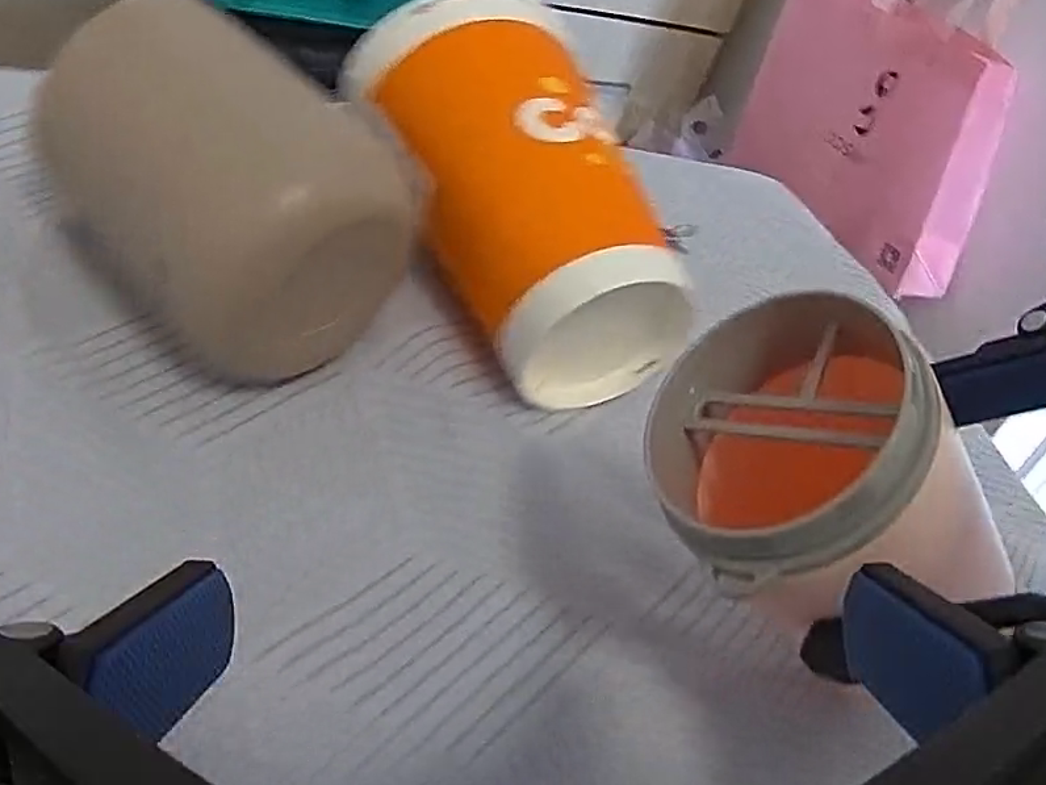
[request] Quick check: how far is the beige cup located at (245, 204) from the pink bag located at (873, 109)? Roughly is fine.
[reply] 866 mm
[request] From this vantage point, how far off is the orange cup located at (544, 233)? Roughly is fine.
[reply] 277 mm
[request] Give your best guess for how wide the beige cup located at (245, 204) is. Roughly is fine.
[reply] 74 mm
